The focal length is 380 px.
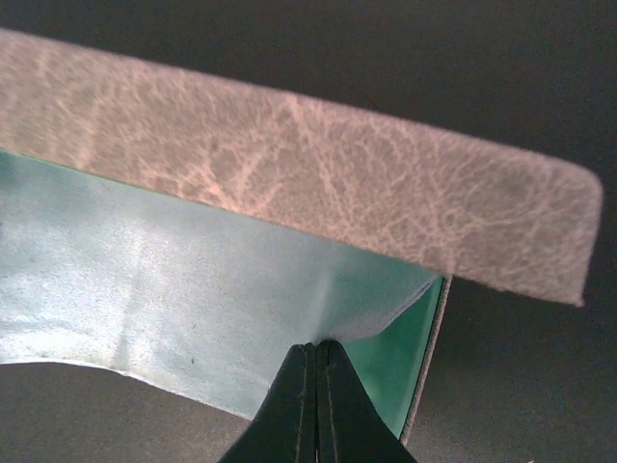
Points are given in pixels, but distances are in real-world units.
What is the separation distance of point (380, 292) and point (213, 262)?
0.173ft

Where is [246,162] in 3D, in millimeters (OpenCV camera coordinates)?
(-8, -9, 49)

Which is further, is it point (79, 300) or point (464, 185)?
point (79, 300)

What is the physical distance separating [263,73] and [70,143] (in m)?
0.097

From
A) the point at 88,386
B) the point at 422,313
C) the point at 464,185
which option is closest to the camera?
the point at 464,185

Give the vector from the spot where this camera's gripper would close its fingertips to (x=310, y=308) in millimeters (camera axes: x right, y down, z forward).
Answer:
(-1, -10, 19)

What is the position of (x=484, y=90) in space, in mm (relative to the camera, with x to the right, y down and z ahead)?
(60, -48, 125)

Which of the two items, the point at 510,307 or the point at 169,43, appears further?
the point at 169,43

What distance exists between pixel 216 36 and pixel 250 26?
0.013 m

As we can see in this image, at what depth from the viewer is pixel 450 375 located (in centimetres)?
12.0

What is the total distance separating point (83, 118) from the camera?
51 millimetres

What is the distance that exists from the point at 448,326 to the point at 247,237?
0.070 meters

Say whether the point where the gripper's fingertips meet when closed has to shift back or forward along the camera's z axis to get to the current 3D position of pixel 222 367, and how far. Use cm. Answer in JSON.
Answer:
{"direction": "forward", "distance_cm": 2.9}

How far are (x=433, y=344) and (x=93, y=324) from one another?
0.370 feet

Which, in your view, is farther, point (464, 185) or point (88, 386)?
point (88, 386)

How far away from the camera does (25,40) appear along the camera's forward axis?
5.2 cm

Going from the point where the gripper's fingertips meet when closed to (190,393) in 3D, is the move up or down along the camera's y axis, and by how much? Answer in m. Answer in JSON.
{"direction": "down", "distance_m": 0.022}

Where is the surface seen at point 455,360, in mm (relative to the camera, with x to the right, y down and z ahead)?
(48, 41, 120)

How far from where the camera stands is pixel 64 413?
0.136 metres

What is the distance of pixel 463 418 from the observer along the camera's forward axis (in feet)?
0.389

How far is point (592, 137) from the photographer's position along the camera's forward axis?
0.393ft

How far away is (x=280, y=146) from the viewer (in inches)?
1.89

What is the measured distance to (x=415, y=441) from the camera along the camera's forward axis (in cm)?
12.0

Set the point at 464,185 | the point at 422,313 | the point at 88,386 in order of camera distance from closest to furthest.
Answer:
the point at 464,185, the point at 422,313, the point at 88,386

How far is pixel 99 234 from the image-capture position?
12.4 cm

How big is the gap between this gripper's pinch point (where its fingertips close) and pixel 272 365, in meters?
0.030

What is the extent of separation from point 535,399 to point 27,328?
0.170 metres
